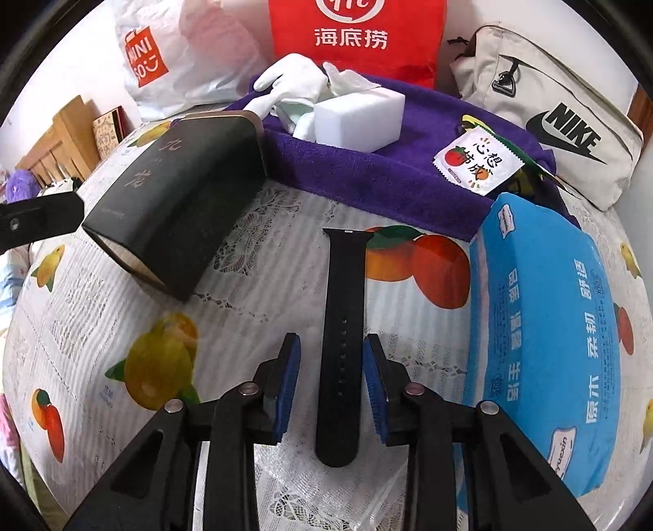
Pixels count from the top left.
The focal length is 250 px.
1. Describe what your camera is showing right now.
Your black gripper is over a table with a fruit-print cloth, where a black strap lies among a dark box, a blue package, a purple towel with a white block and gloves on it, and several bags at the back.
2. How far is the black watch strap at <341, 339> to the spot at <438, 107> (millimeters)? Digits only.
297
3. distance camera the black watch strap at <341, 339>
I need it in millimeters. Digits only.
127
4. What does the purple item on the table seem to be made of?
It seems to be made of soft, fuzzy towel fabric.
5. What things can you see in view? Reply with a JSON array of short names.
["black watch strap", "dark box", "blue package", "purple towel", "white block", "white gloves", "small condiment packet", "Nike bag", "red bag", "white plastic bag", "fruit-print tablecloth", "black gripper fingers"]
